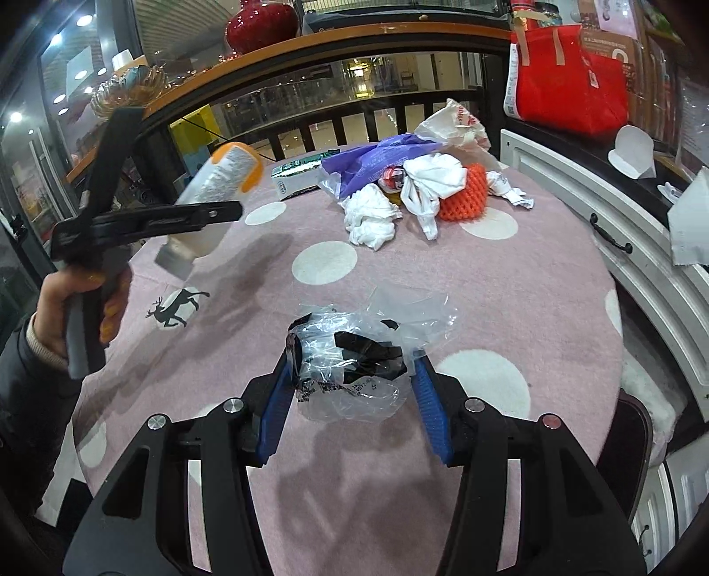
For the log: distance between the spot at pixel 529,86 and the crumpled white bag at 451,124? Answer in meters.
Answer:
Close to 0.402 m.
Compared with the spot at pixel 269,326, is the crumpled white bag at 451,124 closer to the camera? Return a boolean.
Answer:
False
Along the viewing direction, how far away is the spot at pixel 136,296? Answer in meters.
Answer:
I'd estimate 0.321 m.
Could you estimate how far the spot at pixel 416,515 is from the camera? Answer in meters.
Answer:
I'd say 0.106 m.
